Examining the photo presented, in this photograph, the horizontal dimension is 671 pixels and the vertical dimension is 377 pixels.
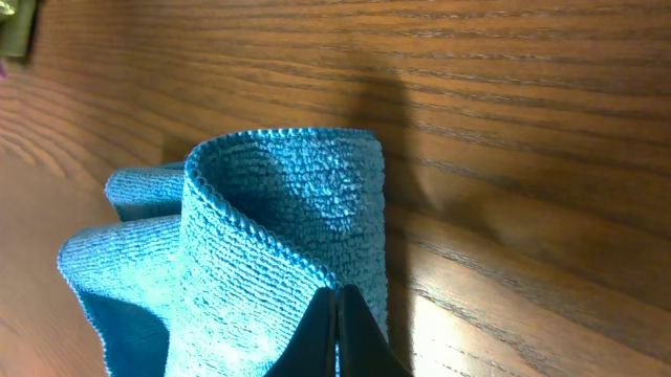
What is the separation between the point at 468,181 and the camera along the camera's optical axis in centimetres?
11.5

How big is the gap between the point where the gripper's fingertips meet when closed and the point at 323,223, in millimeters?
26

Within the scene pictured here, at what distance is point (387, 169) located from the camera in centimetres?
13.0

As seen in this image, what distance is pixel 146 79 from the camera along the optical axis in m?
0.211

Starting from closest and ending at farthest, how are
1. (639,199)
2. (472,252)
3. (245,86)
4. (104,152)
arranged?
(639,199) → (472,252) → (245,86) → (104,152)

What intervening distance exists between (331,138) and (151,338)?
138 mm

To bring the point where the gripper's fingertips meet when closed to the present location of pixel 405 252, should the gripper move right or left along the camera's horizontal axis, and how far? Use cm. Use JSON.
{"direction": "right", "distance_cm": 2.8}

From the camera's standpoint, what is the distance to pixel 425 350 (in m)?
0.125

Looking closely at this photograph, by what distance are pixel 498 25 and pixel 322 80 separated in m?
0.068

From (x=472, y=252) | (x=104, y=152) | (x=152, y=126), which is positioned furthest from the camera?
(x=104, y=152)

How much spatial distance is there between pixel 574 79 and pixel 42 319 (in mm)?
432

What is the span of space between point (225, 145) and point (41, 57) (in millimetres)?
311

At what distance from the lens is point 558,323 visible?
0.338 feet

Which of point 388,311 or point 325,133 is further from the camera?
point 388,311

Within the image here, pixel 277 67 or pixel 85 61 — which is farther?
pixel 85 61

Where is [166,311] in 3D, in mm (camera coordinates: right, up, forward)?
(-78, -58, 158)

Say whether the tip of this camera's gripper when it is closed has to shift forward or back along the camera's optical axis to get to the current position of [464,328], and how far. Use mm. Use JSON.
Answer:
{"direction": "forward", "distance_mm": 22}

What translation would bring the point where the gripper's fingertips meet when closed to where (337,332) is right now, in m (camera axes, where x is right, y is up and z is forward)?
(0.001, 0.004, -0.024)

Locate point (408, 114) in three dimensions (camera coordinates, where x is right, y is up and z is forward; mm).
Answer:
(28, 27, 125)

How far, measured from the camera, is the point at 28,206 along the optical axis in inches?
12.57

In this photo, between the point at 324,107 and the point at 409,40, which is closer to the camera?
the point at 409,40

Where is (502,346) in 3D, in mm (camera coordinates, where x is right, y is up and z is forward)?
(56, -53, 111)

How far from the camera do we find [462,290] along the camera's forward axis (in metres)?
0.117

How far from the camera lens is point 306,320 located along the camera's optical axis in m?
0.075

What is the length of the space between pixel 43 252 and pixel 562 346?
15.35 inches

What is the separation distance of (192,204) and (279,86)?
0.080 meters

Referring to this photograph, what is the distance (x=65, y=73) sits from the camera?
0.269 m
